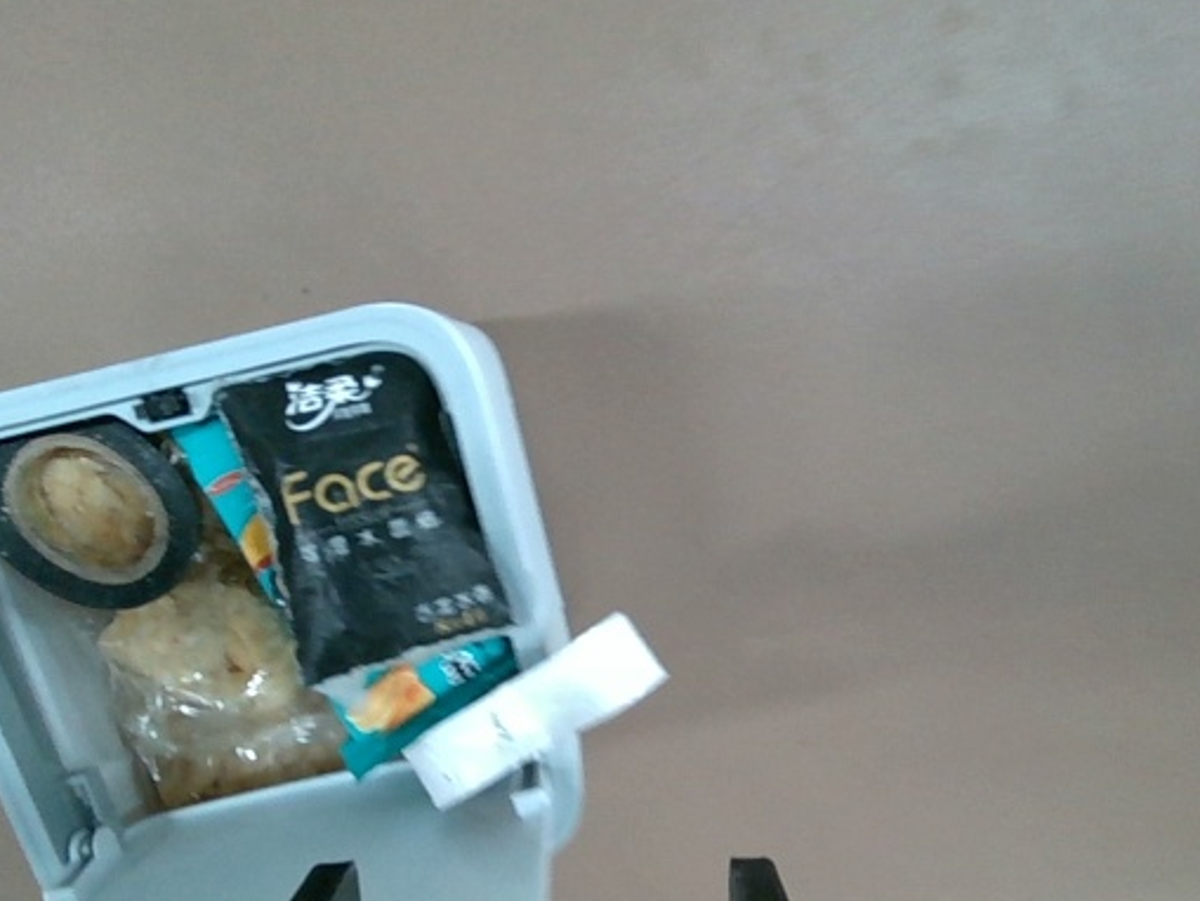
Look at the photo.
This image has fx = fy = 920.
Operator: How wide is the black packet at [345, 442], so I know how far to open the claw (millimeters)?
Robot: It measures about 44 millimeters.
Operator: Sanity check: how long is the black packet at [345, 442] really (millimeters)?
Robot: Best guess, 67 millimeters.
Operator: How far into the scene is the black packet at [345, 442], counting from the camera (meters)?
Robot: Its depth is about 0.202 meters.
